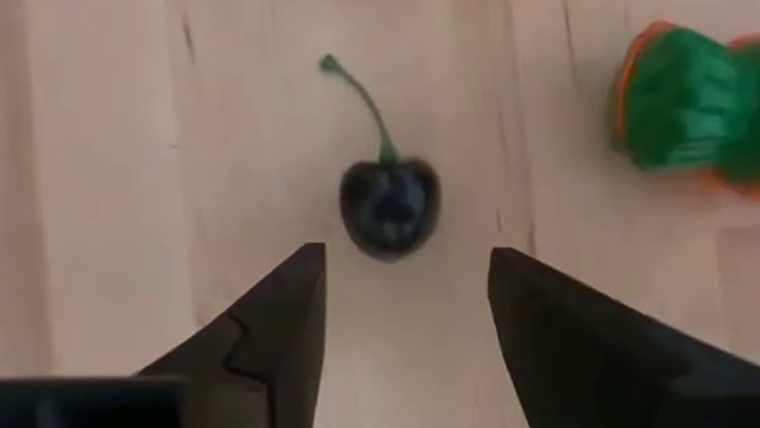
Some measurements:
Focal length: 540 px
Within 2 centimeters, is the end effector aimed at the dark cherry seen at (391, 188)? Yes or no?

Yes.

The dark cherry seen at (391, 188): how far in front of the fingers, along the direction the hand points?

About 1.0 inches along the axis.

